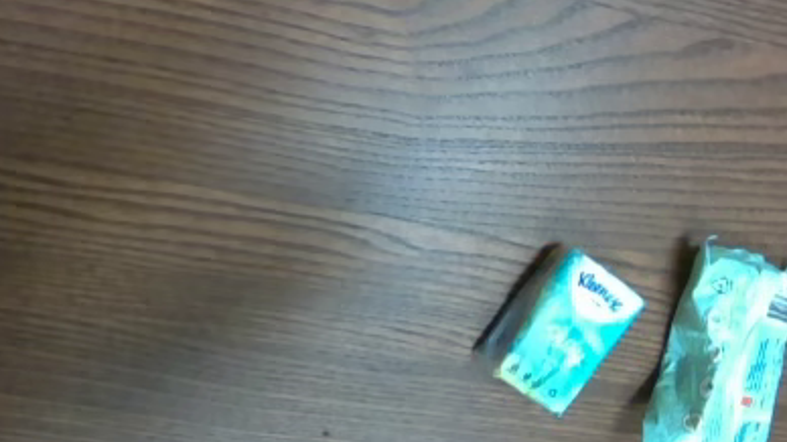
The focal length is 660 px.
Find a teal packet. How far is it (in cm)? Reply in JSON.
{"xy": [745, 301], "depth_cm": 34.3}
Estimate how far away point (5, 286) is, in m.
0.31
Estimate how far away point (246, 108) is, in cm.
31.0
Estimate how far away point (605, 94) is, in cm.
33.7
